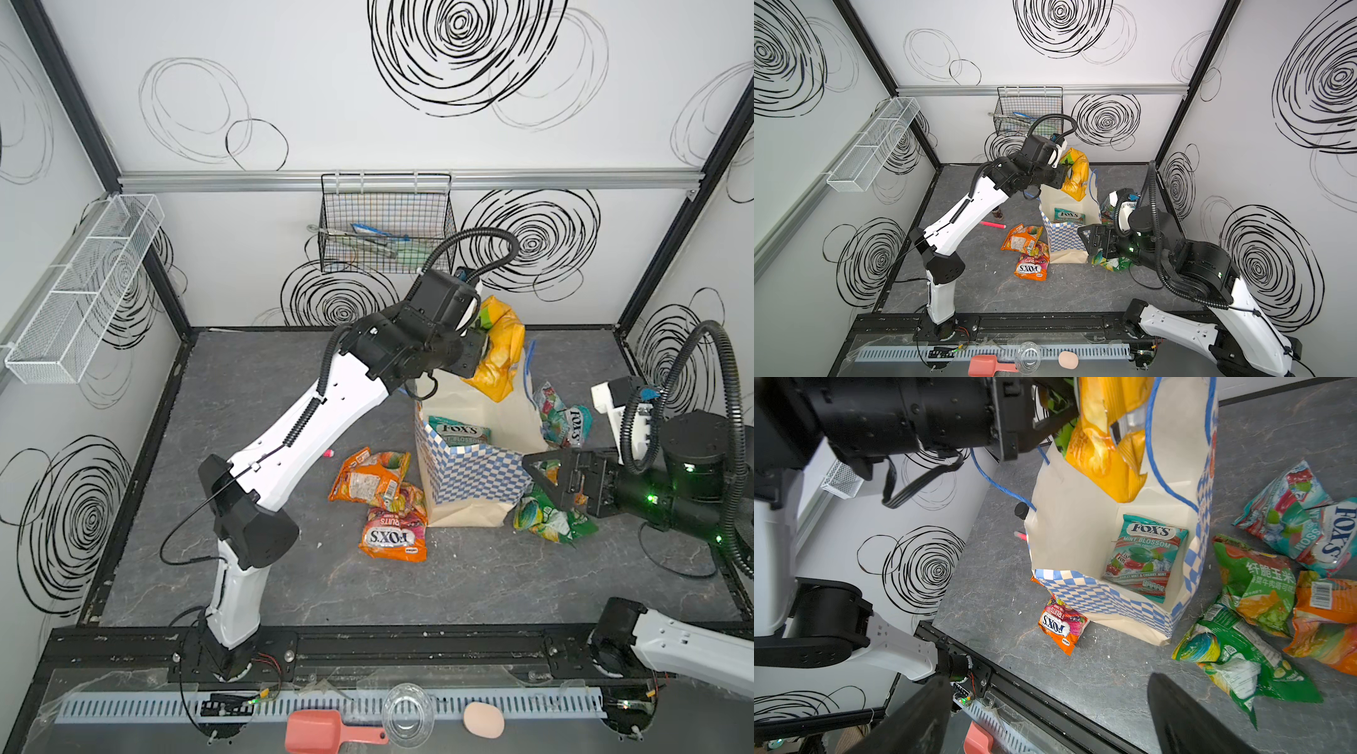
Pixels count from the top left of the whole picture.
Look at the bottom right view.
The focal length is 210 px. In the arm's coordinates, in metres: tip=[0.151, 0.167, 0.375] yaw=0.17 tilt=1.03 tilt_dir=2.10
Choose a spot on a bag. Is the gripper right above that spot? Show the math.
Bag: at (1079, 589)
Going straight down, the gripper lands at: (1148, 677)
Gap right in the image ≈ -0.033 m
Gap up in the image ≈ 0.091 m
Image right, in the arm's axes = (cos(yaw), sin(yaw)) = (cos(0.17), sin(0.17)) = (0.986, 0.169)
Image up, in the arm's axes = (-sin(yaw), cos(yaw)) = (-0.169, 0.986)
Move = gap right × image right + gap up × image up = -0.033 × (0.986, 0.169) + 0.091 × (-0.169, 0.986) = (-0.048, 0.084) m
Target = tip + move = (0.151, 0.167) + (-0.048, 0.084) = (0.103, 0.251) m
Length of the move = √((-0.048)² + 0.084²) = 0.097 m
Lined up (within 0.02 m)? 0.097 ≥ 0.02, so no
